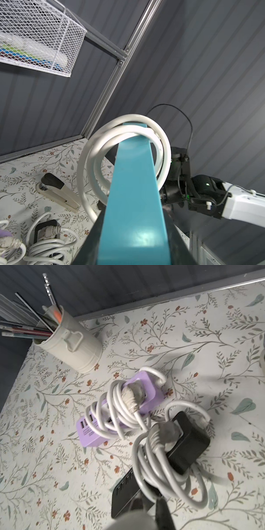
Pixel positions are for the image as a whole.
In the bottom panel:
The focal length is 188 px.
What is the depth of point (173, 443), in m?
0.211
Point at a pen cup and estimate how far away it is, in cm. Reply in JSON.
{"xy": [71, 346], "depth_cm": 38.8}
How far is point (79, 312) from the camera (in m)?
0.596
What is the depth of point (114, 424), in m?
0.279
